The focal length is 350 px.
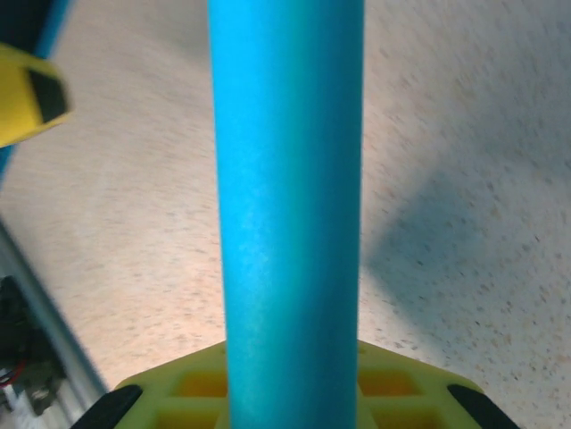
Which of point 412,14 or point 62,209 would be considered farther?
point 62,209

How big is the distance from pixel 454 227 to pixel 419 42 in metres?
0.130

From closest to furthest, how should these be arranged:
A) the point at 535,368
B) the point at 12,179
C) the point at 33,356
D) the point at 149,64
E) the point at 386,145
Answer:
the point at 535,368, the point at 386,145, the point at 149,64, the point at 33,356, the point at 12,179

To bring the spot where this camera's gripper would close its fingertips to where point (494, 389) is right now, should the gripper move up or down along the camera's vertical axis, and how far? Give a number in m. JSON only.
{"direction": "down", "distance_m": 0.061}

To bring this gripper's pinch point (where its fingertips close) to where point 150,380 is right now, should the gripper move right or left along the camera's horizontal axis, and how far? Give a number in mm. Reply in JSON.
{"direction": "left", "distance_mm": 27}

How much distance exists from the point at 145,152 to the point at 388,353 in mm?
364

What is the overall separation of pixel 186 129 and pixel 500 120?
270mm

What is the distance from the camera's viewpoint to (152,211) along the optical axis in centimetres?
36.1

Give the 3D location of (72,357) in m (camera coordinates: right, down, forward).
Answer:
(-0.249, 0.161, 0.402)

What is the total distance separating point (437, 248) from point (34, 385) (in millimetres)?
480

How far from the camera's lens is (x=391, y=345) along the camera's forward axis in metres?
0.226

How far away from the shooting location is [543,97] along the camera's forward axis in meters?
0.199

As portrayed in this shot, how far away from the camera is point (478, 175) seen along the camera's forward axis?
0.695 feet

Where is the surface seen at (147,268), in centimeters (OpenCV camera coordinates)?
(-14.1, 5.1, 35.4)

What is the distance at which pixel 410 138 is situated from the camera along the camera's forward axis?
0.772 ft

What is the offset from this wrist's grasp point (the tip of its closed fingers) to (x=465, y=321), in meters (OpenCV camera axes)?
(0.105, 0.027, 0.113)

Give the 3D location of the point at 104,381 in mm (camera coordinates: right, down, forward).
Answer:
(-193, 173, 367)

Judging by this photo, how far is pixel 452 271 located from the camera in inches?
8.37

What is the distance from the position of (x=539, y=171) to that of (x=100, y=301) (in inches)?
16.46

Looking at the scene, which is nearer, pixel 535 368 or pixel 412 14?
pixel 535 368

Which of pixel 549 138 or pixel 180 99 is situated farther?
pixel 180 99

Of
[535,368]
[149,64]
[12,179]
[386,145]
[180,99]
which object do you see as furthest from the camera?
[12,179]

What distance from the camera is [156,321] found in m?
0.338

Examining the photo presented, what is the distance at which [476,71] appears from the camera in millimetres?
219

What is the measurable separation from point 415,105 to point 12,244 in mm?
581

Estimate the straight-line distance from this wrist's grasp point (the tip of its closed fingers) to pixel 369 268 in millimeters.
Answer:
156

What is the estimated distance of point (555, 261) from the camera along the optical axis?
7.39 inches
